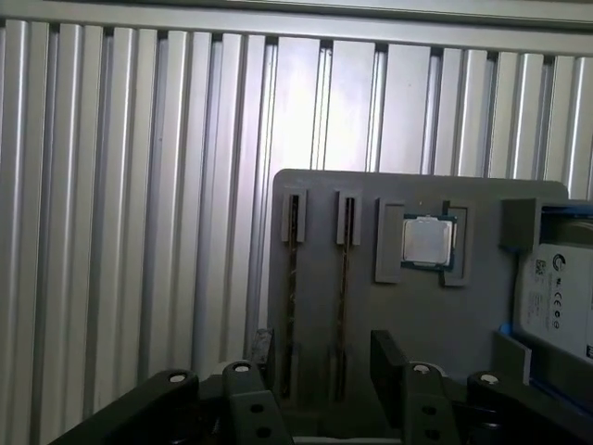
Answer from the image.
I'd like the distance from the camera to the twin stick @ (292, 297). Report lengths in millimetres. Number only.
256
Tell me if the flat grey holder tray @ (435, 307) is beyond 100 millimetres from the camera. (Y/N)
Y
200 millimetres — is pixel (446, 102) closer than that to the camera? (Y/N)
N
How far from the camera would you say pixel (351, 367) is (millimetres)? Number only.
246
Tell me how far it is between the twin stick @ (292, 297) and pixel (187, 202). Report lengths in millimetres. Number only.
101
